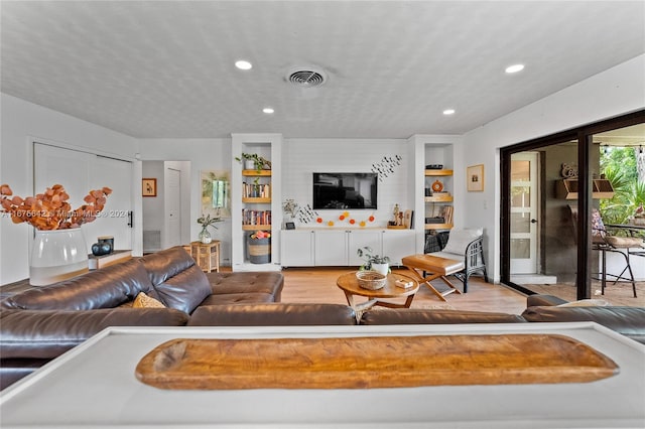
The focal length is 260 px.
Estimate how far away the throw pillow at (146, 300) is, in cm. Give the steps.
Endpoints: (131, 305), (165, 305)
Physical size ≈ 17.9 cm
Size in the image = 165 - 131 = 34 px
Depth = focal length · physical size / size in the image = 260 · 17.9 / 34 = 136.9 cm
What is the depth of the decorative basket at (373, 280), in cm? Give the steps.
Endpoints: (355, 277), (386, 282)
Physical size ≈ 28.5 cm
Size in the image = √((386 - 355)² + (282 - 277)²) = 31 px
Depth = focal length · physical size / size in the image = 260 · 28.5 / 31 = 239.0 cm
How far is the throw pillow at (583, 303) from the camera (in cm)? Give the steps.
Endpoints: (557, 305), (609, 303)
Physical size ≈ 25.3 cm
Size in the image = √((609 - 557)² + (305 - 303)²) = 52 px
Depth = focal length · physical size / size in the image = 260 · 25.3 / 52 = 126.5 cm
